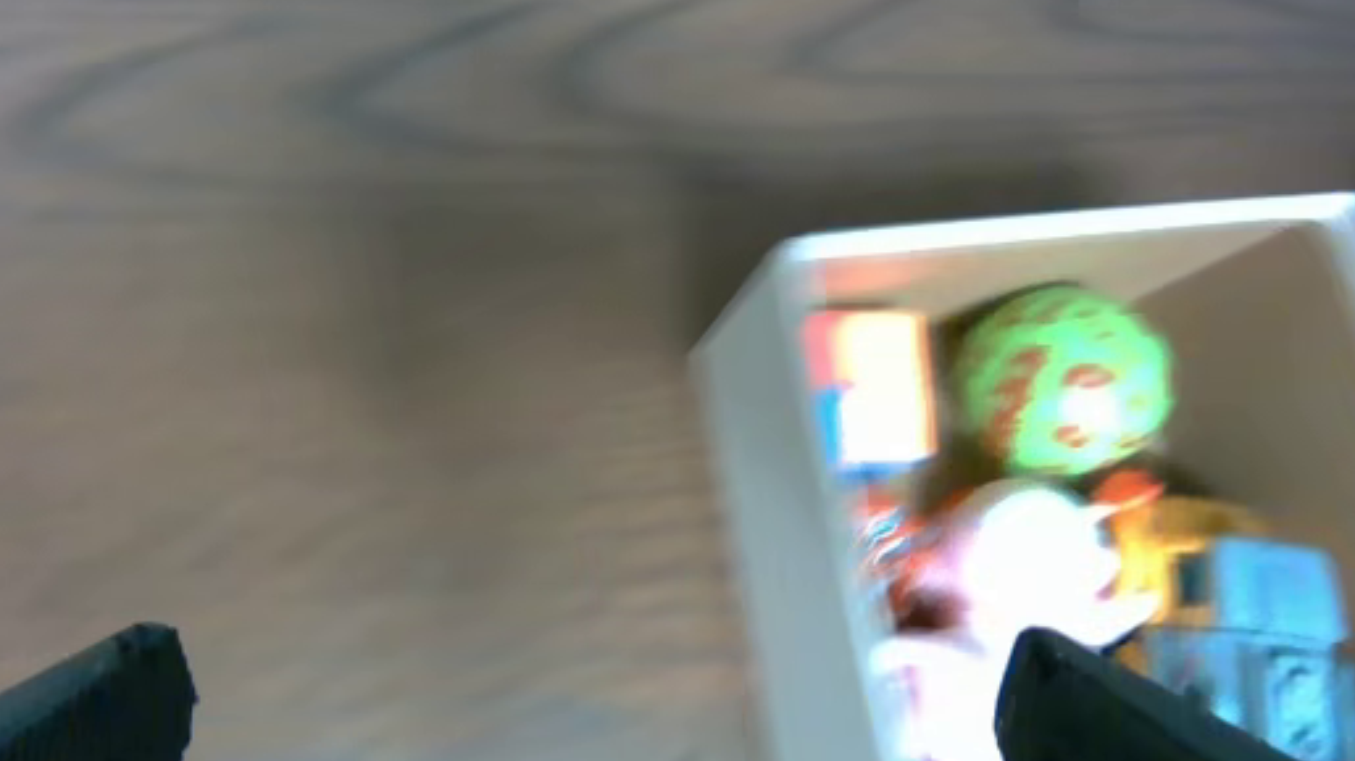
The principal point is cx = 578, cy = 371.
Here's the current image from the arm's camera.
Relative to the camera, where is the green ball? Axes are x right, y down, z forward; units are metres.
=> (0.157, 0.000, 0.277)
